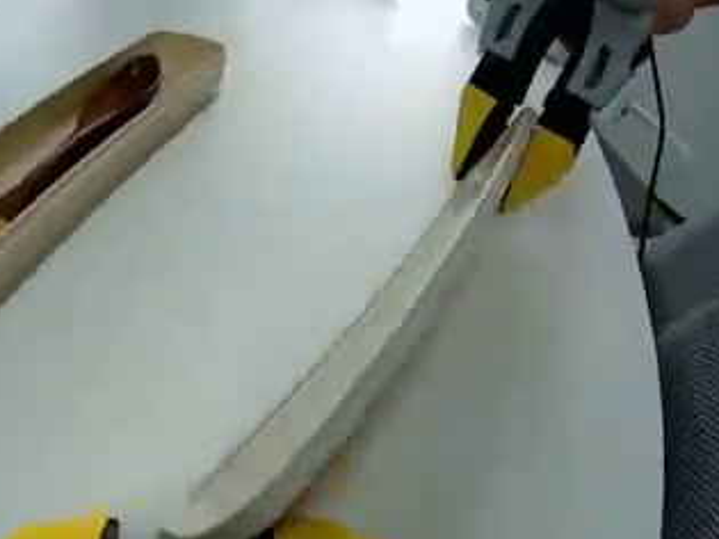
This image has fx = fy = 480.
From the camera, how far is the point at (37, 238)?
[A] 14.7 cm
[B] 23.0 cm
A
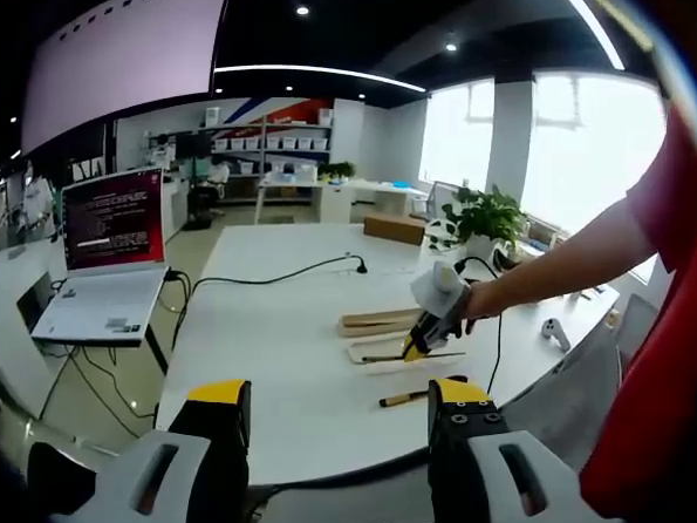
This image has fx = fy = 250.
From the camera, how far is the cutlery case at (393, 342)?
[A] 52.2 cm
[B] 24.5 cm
A
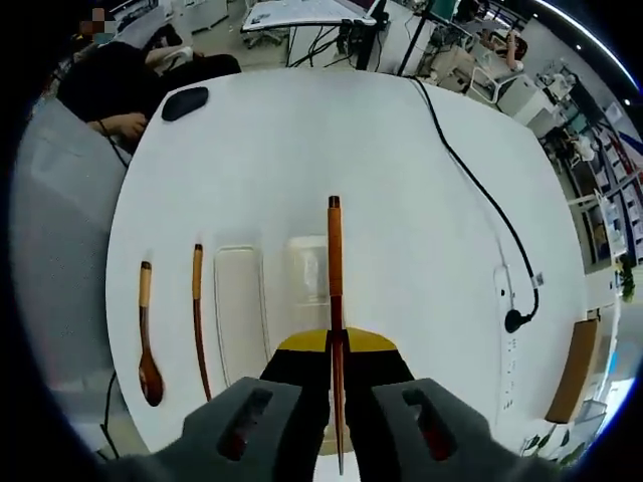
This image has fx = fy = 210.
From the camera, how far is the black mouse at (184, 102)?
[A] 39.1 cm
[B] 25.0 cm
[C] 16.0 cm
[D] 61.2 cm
B
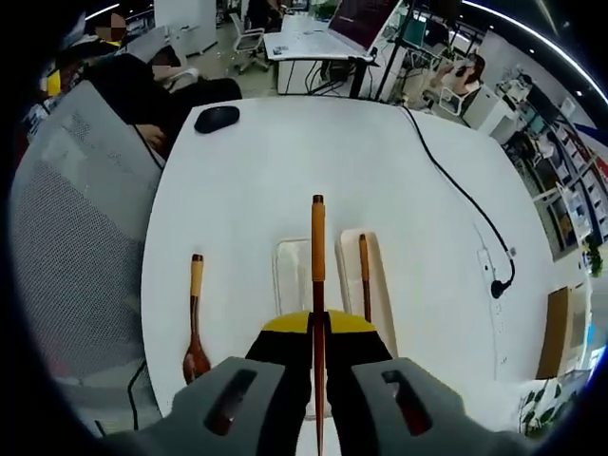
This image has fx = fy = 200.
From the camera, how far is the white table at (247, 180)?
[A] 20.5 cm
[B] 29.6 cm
B
